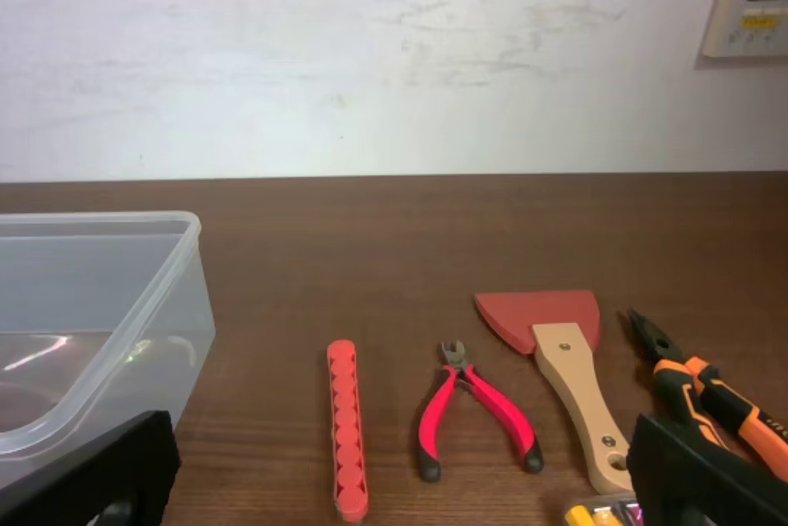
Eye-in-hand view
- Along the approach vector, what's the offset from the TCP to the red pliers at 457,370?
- 188 mm
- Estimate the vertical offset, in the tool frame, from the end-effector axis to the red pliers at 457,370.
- 128 mm down
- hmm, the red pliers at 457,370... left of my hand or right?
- right
